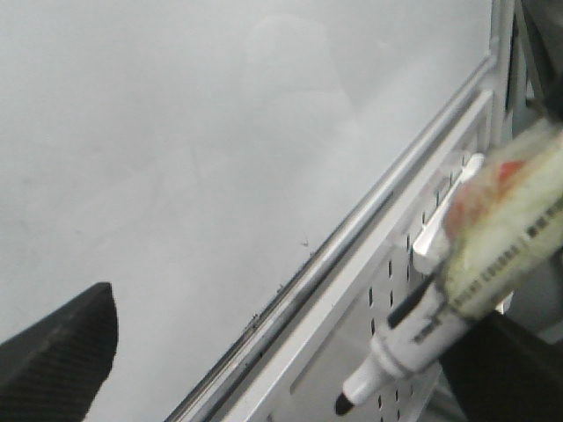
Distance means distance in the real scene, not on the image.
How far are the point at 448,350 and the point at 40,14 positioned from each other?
0.148 metres

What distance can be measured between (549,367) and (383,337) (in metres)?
0.036

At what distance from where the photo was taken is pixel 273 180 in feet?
0.759

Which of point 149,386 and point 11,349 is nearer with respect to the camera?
point 11,349

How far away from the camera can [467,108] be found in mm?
506

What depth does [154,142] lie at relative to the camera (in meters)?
0.168

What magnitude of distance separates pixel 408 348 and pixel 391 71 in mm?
251

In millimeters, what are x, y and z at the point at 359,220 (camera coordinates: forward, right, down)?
(314, 56, 19)

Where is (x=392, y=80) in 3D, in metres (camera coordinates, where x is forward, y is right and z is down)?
(0.318, 0.081, -0.083)

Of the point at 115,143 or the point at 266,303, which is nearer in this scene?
the point at 115,143

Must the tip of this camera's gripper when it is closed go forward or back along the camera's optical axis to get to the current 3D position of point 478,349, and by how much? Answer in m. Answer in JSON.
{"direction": "back", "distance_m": 0.018}

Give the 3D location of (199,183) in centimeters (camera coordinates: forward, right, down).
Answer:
(19.0, -3.6, -0.4)

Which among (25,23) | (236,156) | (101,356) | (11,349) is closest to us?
(11,349)

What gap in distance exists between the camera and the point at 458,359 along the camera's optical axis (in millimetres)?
106

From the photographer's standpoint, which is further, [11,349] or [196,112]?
[196,112]

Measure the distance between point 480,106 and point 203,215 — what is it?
0.431 metres

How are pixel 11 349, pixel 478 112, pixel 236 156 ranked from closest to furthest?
pixel 11 349 → pixel 236 156 → pixel 478 112

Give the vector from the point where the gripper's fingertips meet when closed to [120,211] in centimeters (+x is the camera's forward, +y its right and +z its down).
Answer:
(4.7, -6.0, -2.6)

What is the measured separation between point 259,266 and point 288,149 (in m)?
0.067

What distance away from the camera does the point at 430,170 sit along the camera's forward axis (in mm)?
426

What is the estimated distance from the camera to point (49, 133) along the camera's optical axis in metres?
0.137

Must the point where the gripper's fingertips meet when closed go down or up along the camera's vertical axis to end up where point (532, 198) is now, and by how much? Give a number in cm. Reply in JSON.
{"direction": "up", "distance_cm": 3.2}

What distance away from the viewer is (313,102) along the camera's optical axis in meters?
0.244

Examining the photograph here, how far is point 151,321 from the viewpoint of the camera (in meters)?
0.187

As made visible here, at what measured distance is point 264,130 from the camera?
217 mm

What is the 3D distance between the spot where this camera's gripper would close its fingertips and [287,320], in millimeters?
164

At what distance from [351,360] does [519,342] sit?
0.334 meters
